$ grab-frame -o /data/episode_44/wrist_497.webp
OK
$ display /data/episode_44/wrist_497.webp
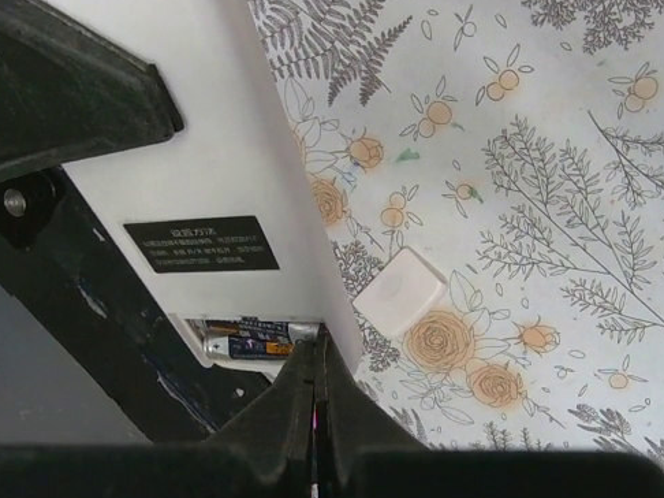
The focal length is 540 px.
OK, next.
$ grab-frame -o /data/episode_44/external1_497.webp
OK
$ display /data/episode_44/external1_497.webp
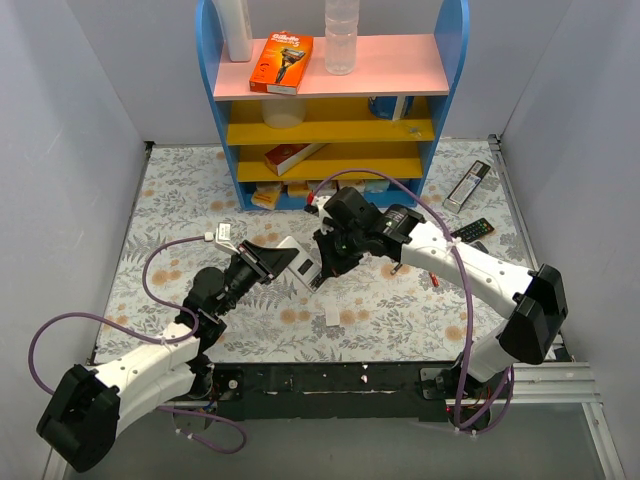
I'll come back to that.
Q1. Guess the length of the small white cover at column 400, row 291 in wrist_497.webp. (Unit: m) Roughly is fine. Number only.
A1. 0.05

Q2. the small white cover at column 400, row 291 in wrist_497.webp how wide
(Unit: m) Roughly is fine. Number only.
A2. 0.03

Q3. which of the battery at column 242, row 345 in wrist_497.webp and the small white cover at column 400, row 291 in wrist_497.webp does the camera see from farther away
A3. small white cover

